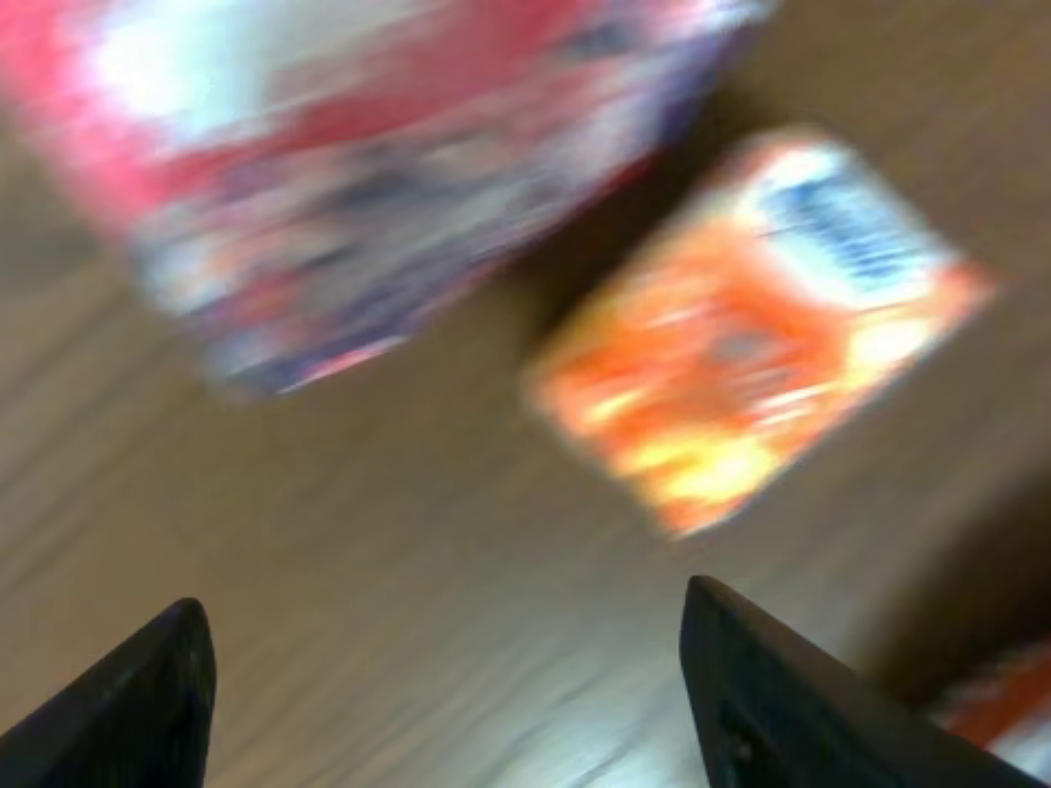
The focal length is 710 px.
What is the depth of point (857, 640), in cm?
16.5
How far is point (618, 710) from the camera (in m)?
0.178
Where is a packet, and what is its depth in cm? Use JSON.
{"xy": [798, 287], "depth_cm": 14.0}
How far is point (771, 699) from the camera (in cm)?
7.0
